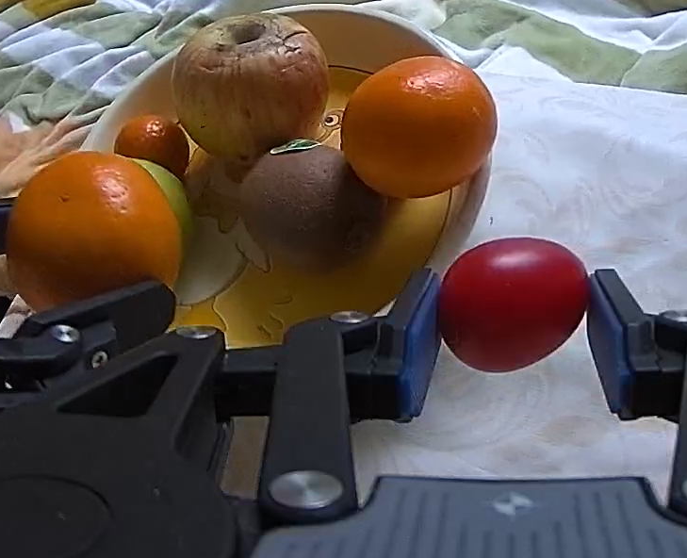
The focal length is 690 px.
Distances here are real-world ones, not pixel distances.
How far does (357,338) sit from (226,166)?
23.4cm

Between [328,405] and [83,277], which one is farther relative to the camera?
[83,277]

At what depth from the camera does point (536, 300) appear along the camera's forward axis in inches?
5.33

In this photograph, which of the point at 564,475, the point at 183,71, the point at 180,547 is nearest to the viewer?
the point at 180,547

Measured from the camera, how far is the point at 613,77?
0.510m

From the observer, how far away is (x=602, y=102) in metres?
0.307

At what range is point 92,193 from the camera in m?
0.195

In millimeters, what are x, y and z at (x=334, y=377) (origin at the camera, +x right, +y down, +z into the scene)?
(-2, 13, 92)

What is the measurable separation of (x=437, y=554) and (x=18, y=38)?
876mm

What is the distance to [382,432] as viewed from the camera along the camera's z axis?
0.833 ft

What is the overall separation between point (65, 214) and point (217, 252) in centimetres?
11.6

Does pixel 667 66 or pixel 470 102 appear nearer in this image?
pixel 470 102

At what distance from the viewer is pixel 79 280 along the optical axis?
0.630 ft

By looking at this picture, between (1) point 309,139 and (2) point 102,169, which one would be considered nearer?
(2) point 102,169

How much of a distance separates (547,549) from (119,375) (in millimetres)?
58

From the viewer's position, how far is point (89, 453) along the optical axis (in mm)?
66

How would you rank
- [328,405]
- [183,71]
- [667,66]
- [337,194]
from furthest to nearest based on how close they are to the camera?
[667,66], [183,71], [337,194], [328,405]

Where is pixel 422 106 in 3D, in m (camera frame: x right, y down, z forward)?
(0.026, -0.058, 0.232)

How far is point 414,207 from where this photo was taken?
0.283 metres

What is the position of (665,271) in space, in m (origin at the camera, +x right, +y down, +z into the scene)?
(0.123, 0.000, 0.251)

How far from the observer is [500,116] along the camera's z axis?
31.0cm

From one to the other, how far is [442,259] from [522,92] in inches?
4.84

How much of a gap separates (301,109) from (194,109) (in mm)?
46
